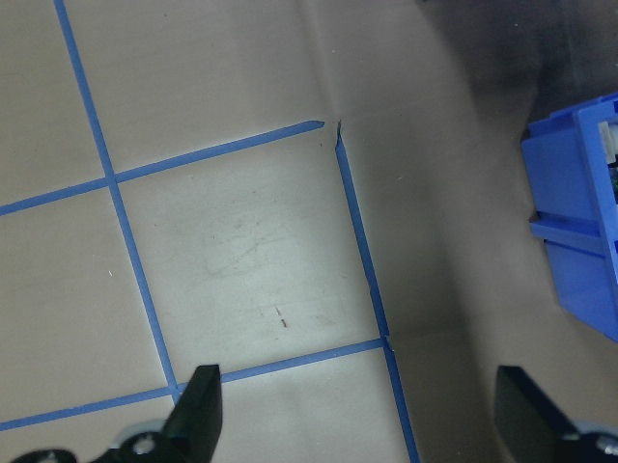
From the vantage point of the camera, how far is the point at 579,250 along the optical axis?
0.377 metres

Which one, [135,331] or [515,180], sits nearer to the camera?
[515,180]

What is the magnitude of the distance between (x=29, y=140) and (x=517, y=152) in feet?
1.651

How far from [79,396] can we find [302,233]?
12.39 inches

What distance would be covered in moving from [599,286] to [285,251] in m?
0.283

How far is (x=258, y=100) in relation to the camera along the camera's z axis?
0.452m

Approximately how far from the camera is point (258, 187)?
0.463 metres

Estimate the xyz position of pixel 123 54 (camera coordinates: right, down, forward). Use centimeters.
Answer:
(-19.3, -18.1, 45.4)

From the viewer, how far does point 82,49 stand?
456 mm

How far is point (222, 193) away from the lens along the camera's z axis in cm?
46.6

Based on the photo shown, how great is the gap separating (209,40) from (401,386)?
0.410 meters

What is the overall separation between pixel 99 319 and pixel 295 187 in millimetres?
261

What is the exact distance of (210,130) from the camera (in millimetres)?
459

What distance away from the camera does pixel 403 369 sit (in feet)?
1.565

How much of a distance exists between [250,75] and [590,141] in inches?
12.06

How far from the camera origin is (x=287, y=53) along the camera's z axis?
0.445m

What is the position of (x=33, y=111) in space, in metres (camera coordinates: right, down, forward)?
(-0.293, -0.126, 0.467)

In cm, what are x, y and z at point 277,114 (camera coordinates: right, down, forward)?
(-3.6, -11.9, 45.3)

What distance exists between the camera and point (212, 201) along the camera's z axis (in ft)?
1.533

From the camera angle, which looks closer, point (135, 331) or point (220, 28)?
point (220, 28)
